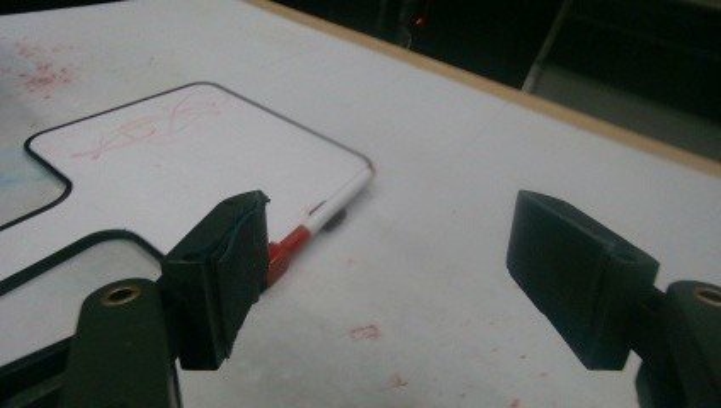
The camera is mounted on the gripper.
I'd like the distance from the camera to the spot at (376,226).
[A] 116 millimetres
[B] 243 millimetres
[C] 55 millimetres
B

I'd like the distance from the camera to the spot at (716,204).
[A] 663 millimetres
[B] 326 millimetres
B

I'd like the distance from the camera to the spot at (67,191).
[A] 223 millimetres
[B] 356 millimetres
A

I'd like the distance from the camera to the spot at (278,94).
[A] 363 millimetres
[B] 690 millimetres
A

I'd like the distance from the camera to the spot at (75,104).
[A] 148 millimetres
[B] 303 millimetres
B

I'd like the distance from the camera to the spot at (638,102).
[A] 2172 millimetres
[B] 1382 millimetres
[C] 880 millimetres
B

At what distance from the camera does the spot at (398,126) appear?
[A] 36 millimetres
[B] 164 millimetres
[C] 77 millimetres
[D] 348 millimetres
D

